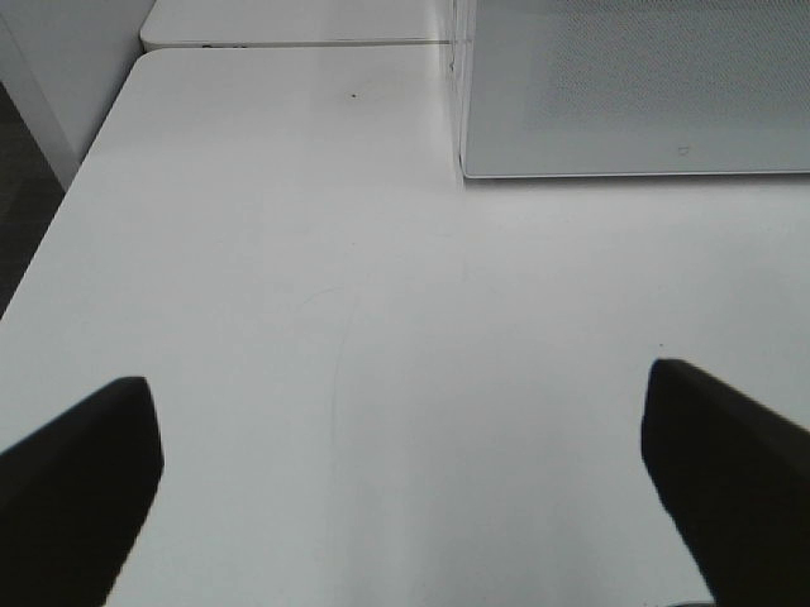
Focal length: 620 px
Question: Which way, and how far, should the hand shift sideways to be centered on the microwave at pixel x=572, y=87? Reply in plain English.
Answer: With respect to the gripper tips, the lateral displacement of the microwave is 0.132 m to the right.

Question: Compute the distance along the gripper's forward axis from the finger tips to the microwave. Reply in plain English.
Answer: Depth-wise, along the approach, the microwave lies in front of the fingers by 0.383 m.

